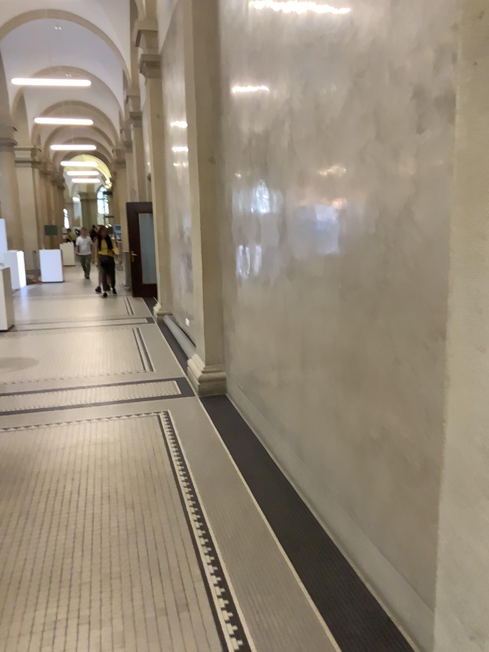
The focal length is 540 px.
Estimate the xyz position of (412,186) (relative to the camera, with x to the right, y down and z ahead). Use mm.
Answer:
(567, -469, 1836)

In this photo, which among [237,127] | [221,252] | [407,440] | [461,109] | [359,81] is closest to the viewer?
[461,109]

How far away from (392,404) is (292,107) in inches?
67.1

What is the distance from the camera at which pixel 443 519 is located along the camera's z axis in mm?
1455

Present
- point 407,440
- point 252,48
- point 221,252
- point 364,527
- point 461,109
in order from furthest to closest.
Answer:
point 221,252 > point 252,48 > point 364,527 > point 407,440 > point 461,109

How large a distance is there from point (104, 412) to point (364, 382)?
2953 mm

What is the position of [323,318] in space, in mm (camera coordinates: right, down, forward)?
(388, -28, 2693)

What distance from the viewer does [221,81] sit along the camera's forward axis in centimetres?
454

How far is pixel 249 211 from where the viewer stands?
151 inches

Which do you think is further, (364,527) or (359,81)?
(364,527)

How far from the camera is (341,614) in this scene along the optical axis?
2.19m

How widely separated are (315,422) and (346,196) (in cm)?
121

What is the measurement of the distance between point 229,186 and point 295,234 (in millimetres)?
1706

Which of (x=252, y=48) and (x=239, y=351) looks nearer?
(x=252, y=48)

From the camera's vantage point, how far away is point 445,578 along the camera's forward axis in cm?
148

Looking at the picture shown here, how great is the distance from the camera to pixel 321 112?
2531 millimetres

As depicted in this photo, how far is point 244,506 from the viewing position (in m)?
3.05

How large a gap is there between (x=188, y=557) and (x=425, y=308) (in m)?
1.65

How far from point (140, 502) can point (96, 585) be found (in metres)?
0.73

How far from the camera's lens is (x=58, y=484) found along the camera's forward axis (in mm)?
3357

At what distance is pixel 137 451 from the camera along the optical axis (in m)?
3.84

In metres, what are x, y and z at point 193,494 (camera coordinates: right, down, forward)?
(-0.31, 1.00, 3.19)
